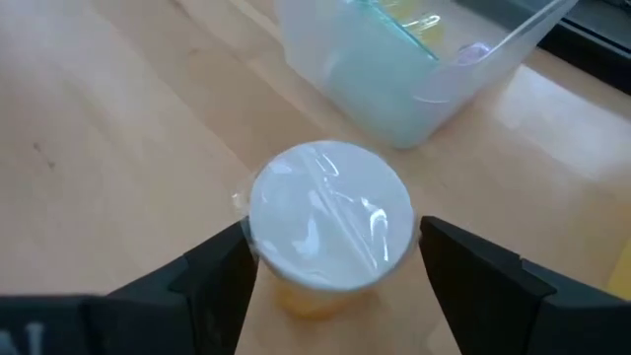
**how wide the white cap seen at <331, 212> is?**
4.7 centimeters

